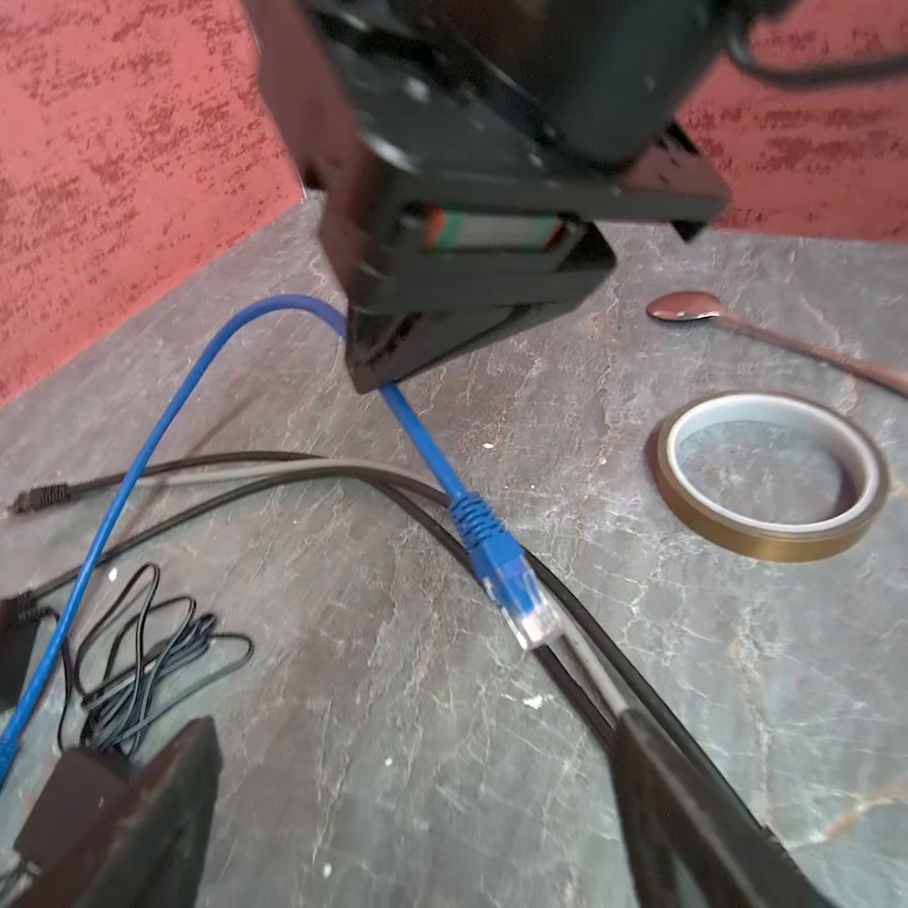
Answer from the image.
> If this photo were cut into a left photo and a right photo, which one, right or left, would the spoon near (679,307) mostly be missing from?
left
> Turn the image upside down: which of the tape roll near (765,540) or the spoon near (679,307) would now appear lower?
the spoon
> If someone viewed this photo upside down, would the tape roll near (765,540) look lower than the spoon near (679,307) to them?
no
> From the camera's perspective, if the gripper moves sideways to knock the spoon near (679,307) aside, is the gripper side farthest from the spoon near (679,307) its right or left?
left
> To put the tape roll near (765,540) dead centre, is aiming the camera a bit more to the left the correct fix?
no
